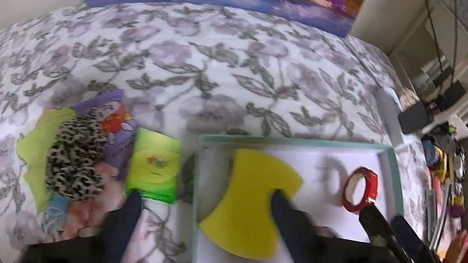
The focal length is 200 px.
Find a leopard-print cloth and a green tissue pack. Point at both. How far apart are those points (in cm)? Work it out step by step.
Leopard-print cloth: pixel (72, 177), depth ≈ 13.8 cm
Green tissue pack: pixel (155, 161), depth ≈ 18.1 cm
Gap across the image ≈ 6.3 cm
Depth gap = 18.1 - 13.8 = 4.3 cm
Total distance = √(gap across the image² + depth gap²) = √(6.3² + 4.3²) = 7.6 cm
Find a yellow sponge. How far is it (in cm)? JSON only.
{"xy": [239, 225], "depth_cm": 16.2}
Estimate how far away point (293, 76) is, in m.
0.28
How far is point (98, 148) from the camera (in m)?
0.17
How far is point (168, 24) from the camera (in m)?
0.30
